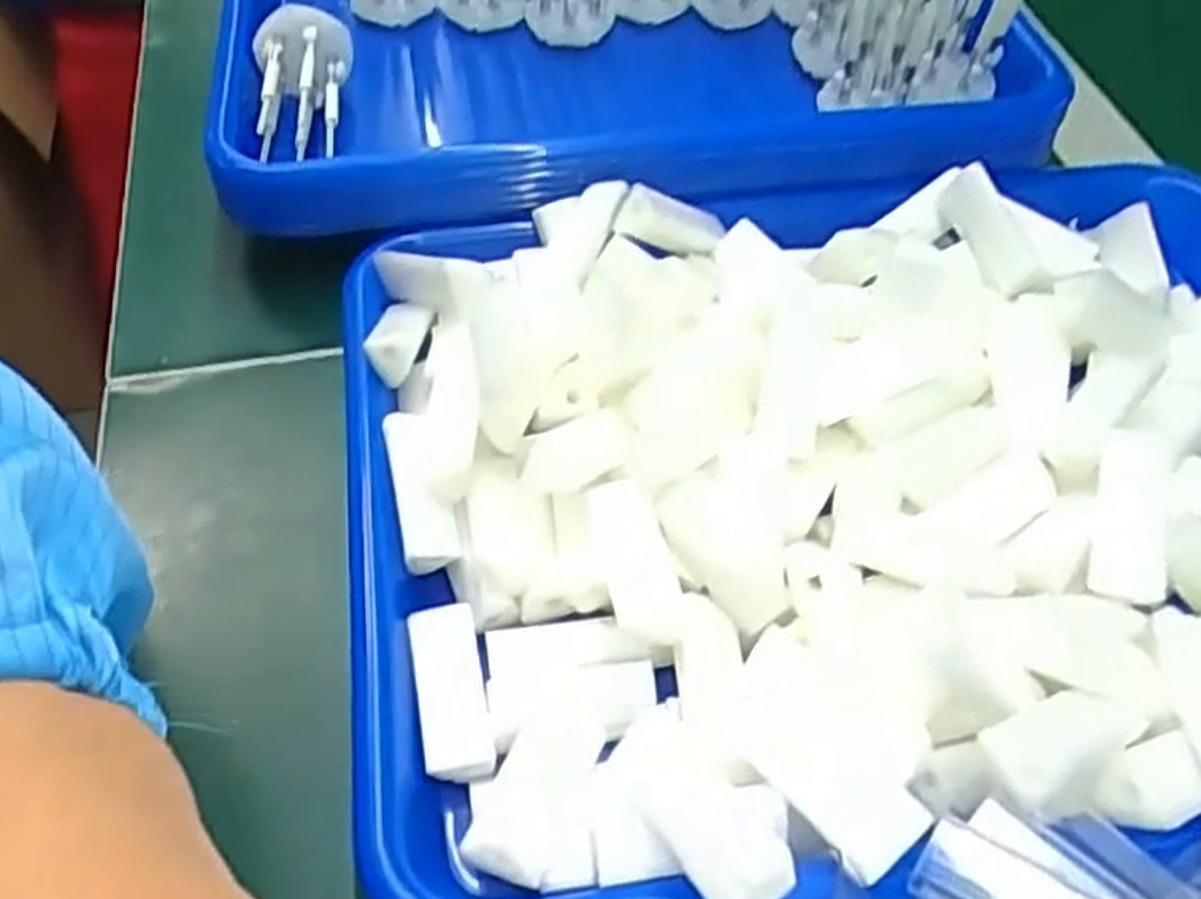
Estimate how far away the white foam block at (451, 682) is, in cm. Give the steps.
Edges: (434, 607), (465, 783)
True size: about 4.8 cm
Size in pixels = sqrt((465 - 434)^2 + (783 - 607)^2) = 179 px
Focal length: about 1090 px
Depth = focal length * true size / size in pixels = 1090 * 4.8 / 179 = 29.2 cm
